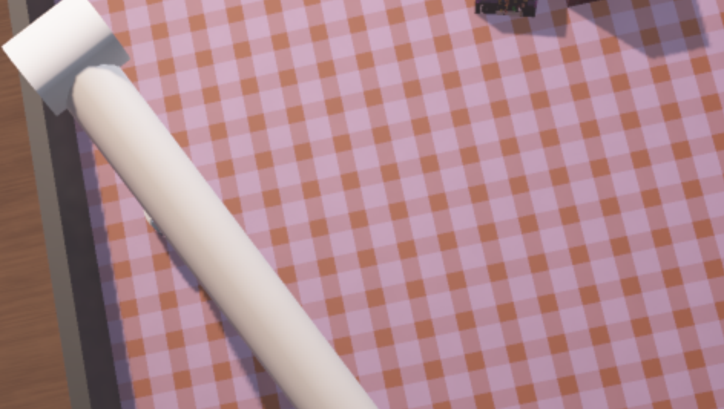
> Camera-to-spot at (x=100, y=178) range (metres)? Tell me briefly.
Approximately 1.67 m.
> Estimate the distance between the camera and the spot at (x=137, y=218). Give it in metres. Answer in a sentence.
It's about 1.66 m away.
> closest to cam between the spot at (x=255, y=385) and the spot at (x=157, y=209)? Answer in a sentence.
The spot at (x=157, y=209) is in front.
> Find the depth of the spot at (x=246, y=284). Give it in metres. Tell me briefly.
Close to 0.98 m.
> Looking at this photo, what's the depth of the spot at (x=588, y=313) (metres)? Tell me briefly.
Looks like 1.60 m.
